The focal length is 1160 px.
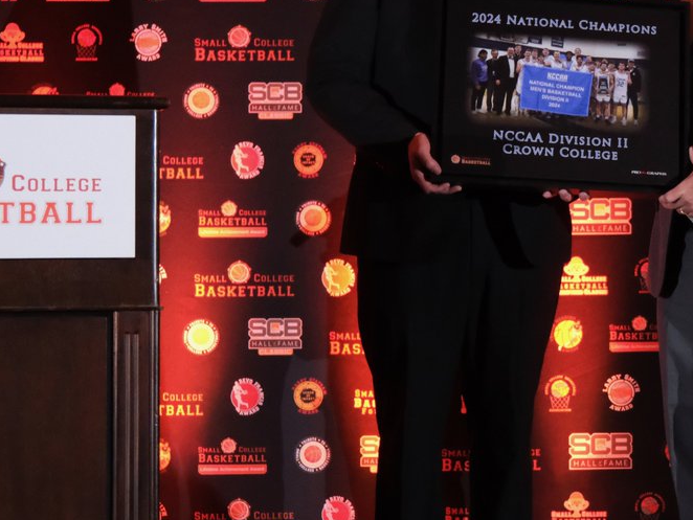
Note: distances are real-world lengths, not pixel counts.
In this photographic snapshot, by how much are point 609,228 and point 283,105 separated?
1.14 metres

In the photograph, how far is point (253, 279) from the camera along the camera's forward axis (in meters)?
3.80

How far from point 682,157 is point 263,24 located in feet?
5.28

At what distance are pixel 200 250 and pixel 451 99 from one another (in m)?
1.42

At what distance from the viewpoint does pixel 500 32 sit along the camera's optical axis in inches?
104

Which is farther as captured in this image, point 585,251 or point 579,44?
point 585,251

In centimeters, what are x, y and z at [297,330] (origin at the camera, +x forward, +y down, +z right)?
(379, 23, -16)

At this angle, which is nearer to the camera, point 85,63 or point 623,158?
point 623,158

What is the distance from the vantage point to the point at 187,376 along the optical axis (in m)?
3.81

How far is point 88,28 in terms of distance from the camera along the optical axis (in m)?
3.79

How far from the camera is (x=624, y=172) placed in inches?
105

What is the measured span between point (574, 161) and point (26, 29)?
201cm

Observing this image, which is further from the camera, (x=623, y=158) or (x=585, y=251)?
(x=585, y=251)

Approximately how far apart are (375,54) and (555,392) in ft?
4.64

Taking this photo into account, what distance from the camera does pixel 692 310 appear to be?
2.94 meters

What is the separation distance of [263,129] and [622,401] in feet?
4.80

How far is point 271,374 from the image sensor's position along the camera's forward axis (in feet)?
12.5

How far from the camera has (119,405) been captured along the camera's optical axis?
2437mm

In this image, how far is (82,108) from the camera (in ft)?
7.85

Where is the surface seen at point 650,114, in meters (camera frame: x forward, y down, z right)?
(2.69, -0.34, 0.72)

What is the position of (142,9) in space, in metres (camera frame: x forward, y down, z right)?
(3.79, -0.81, -0.66)
